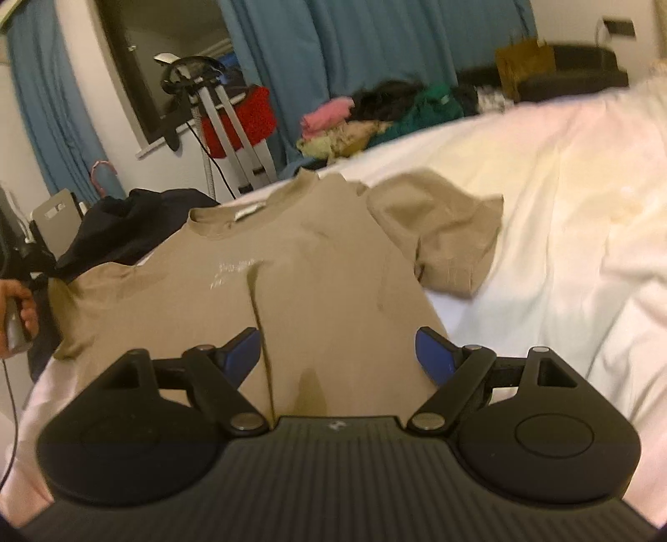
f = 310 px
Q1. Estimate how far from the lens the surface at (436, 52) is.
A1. 1232 mm

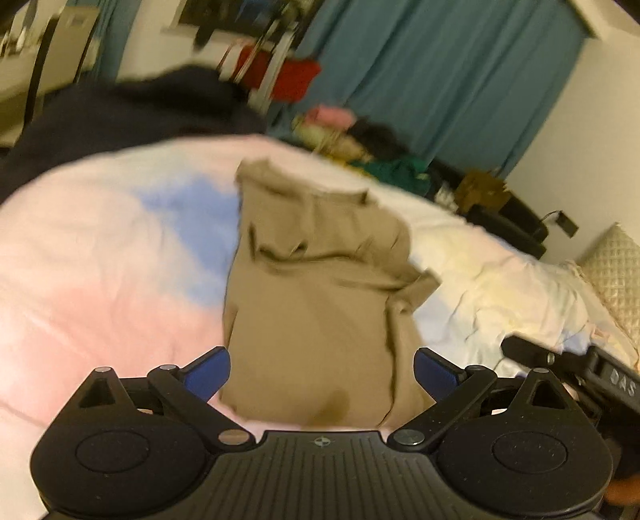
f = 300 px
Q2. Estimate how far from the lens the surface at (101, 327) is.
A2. 179 mm

